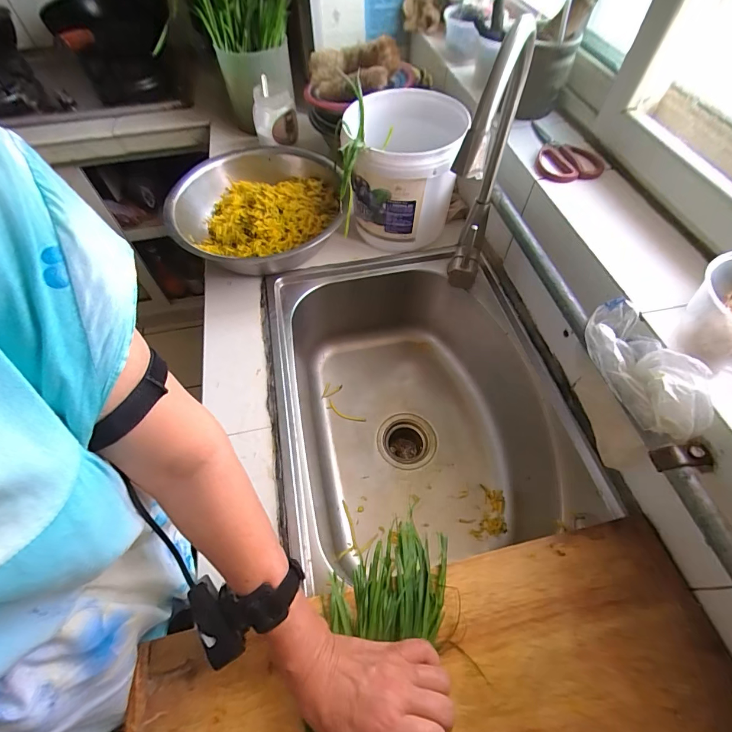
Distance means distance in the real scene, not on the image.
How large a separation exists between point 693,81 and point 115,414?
0.751 m

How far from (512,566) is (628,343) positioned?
269 mm

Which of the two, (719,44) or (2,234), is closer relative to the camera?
(2,234)

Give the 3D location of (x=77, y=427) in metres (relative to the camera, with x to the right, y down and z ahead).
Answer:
(-0.163, 0.035, 0.212)

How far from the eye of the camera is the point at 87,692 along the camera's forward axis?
0.313 meters

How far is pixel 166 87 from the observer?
105.7 cm

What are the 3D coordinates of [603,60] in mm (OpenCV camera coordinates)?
(371, -476, 586)

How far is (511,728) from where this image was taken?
339 millimetres

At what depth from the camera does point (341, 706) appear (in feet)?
0.998

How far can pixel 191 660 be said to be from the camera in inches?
14.53

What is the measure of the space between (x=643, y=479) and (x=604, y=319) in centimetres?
20.1

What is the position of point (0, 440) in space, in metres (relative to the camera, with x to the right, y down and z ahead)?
(-0.159, 0.032, 0.163)

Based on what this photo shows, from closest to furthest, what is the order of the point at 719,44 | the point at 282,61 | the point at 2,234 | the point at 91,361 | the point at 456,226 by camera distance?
the point at 2,234 → the point at 91,361 → the point at 719,44 → the point at 456,226 → the point at 282,61

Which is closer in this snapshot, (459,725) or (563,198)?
(459,725)

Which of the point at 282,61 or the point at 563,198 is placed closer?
the point at 563,198

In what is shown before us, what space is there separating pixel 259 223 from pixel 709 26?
2.072 ft

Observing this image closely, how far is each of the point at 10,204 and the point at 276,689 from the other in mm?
424

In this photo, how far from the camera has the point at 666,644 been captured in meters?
0.369

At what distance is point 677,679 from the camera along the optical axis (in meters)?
0.353

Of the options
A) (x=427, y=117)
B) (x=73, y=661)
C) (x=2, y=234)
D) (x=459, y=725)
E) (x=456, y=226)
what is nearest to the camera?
(x=2, y=234)

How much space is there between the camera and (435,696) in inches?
12.40

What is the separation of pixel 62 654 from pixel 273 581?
165 mm

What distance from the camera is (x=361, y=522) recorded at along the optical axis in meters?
0.630
